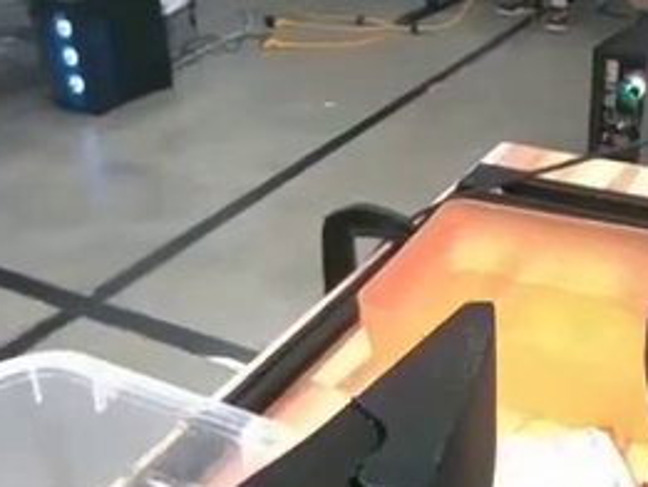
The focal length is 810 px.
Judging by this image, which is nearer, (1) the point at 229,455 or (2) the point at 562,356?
(1) the point at 229,455

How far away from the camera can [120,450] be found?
16.46 inches

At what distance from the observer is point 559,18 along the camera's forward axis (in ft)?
15.55

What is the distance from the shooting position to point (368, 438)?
0.07 meters

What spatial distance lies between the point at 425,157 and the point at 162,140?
111.9 cm

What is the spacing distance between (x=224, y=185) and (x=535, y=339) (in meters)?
2.54

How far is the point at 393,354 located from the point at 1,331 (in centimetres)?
198.2

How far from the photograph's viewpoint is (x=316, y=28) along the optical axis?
16.303ft

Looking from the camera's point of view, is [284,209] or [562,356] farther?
[284,209]

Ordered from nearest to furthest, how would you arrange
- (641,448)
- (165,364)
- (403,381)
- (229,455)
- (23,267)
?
(403,381)
(229,455)
(641,448)
(165,364)
(23,267)

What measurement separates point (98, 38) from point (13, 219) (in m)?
1.16

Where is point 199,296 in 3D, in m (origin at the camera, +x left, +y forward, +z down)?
(0.334, 2.437, 0.148)

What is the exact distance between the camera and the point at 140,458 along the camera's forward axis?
16.24 inches

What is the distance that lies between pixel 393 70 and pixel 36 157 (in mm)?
1707

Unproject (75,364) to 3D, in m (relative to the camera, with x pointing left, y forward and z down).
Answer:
(0.114, 0.423, 0.057)

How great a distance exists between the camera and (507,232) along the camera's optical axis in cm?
73.7

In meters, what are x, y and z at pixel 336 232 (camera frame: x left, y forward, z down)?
(-0.015, 0.795, -0.011)

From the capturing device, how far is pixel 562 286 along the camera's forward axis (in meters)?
0.70

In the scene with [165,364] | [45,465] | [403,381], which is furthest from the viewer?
[165,364]

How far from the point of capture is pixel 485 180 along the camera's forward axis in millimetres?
866

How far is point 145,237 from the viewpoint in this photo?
2.79m

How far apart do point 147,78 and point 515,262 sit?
11.645ft

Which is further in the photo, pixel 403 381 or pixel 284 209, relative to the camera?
pixel 284 209
